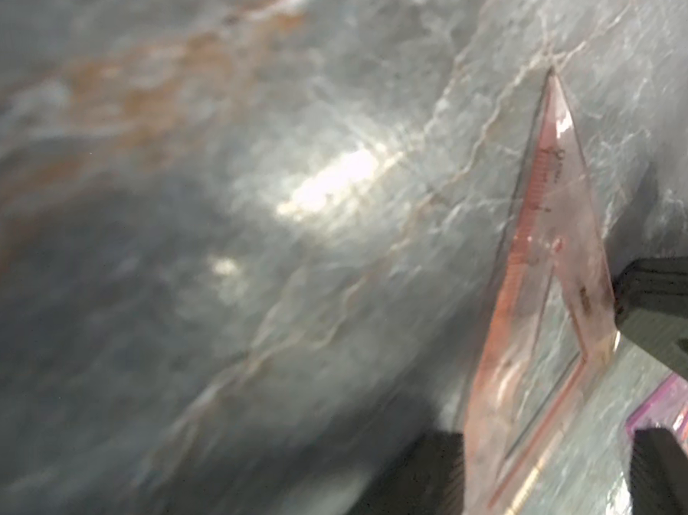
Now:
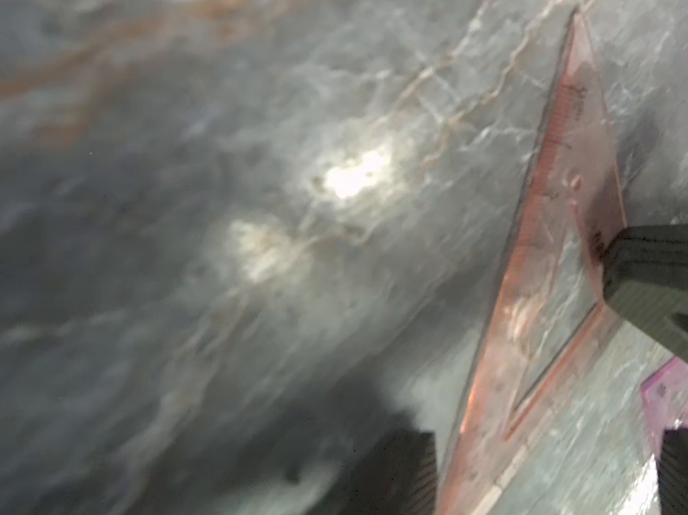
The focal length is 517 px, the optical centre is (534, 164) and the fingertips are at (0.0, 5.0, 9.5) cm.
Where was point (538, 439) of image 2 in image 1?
[522, 499]
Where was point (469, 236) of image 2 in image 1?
[442, 315]
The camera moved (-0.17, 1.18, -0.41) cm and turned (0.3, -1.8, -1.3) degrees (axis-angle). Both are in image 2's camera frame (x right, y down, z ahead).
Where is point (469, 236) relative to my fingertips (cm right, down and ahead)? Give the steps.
Match in image 1: (442, 315)
Lens distortion: small
Without the rotation = (442, 315) rotated by (-0.3, 1.8, 1.3) degrees = (455, 315)
Shift in y = 315 - 236 = 79 px
Pixels from centre = 315 - 164 = 151 px
Depth = (focal length × move down - pixels from centre × move ahead) / shift = (517 × 1.18 - 151 × (-0.41)) / 79 = (610.06 - (-61.91)) / 79 = 671.97 / 79 = 8.5 cm
Right of the camera = (x - centre x) × depth / focal length = (469 - 534) × 8.5 / 517 = -1.1 cm
Down from the camera = (y - centre y) × depth / focal length = (236 - 164) × 8.5 / 517 = 1.2 cm
From the fingertips = (right, down, depth) - fingertips = (-1.1, 1.2, 8.5) - (0.0, 5.0, 9.5) = (-1.1, -3.8, -1.0) cm
Between the fingers? no
